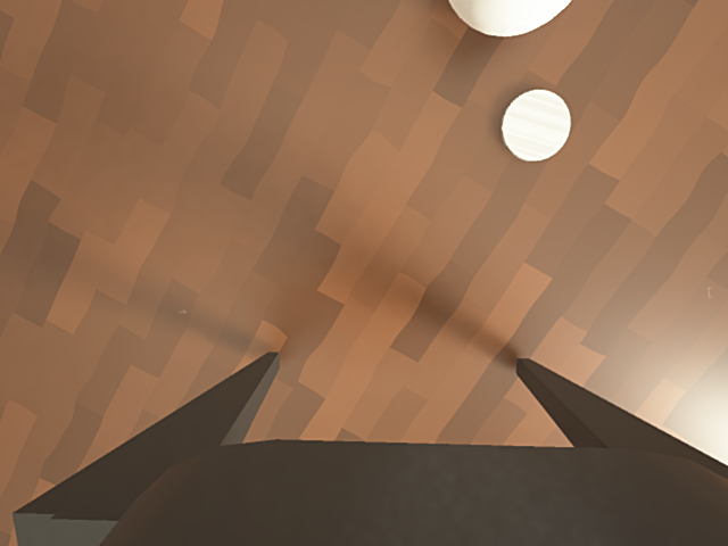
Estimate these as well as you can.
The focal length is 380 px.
What's the depth of the coin seen at (535, 125) in this frame?
A) 36mm B) 105mm C) 62mm
B) 105mm
What's the depth of the surface at (455, 99) in this frame?
A) 106mm B) 203mm
A) 106mm
What's the depth of the surface at (3, 493) in this frame?
A) 20mm B) 71mm C) 132mm D) 38mm
C) 132mm
